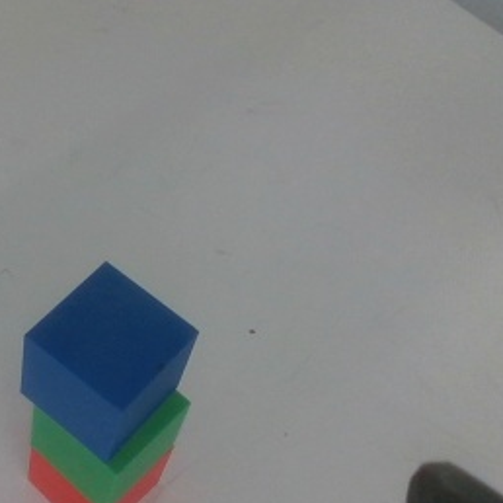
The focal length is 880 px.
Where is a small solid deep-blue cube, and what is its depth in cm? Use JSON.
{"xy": [106, 349], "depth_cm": 34.0}
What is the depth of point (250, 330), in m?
0.54
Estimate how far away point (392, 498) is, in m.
0.49
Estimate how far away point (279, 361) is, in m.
0.53
